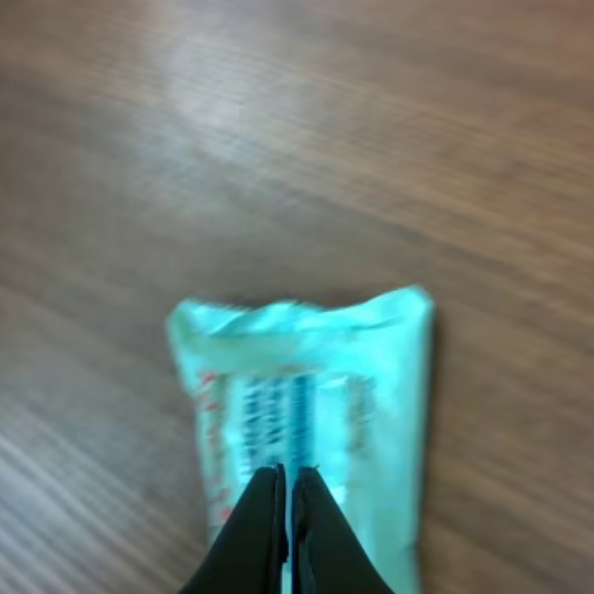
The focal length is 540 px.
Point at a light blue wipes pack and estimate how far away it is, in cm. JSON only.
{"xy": [304, 373], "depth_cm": 16.9}
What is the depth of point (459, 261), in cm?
16.6
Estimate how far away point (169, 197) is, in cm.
20.1
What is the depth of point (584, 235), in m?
0.16
